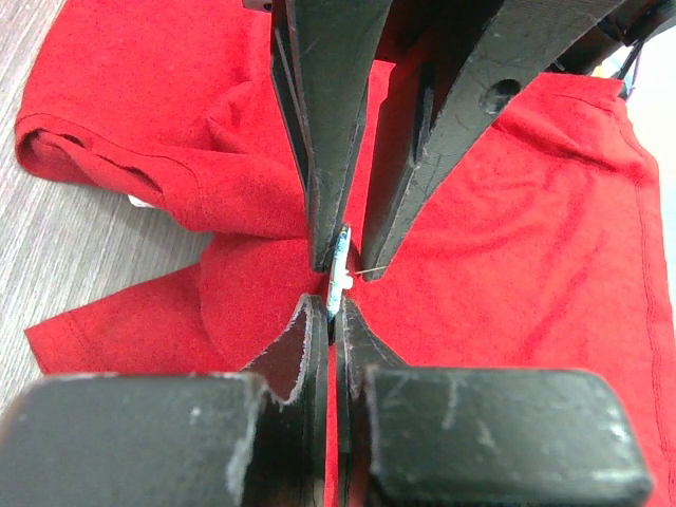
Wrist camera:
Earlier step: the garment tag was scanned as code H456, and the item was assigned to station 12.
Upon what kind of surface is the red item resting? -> A gray wood-grain surface
Which is the more distant of the brooch at column 338, row 277 and the spot at column 475, row 108? -> the brooch at column 338, row 277
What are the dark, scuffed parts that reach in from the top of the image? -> Robot gripper fingers
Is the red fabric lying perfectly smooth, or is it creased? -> The red fabric is creased, with several visible folds.
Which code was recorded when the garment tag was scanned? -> H456
